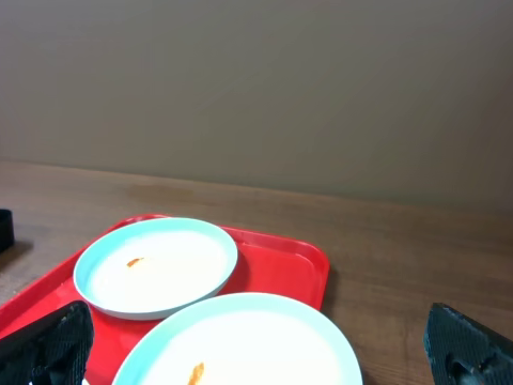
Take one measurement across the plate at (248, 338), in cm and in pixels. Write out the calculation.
Real size ≈ 17.7 cm
Edge pixels: (143, 339), (345, 339)
Apparent size = 345 − 143 = 202 px
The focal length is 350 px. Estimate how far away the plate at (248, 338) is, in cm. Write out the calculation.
Distance from the camera = focal length × real size / apparent size = 350 × 17.7 / 202 = 30.7 cm
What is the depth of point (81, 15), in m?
0.605
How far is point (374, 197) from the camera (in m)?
0.624
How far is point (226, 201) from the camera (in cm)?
60.2
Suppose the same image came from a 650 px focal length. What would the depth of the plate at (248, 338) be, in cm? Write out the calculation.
Distance from the camera = focal length × real size / apparent size = 650 × 17.7 / 202 = 57.0 cm
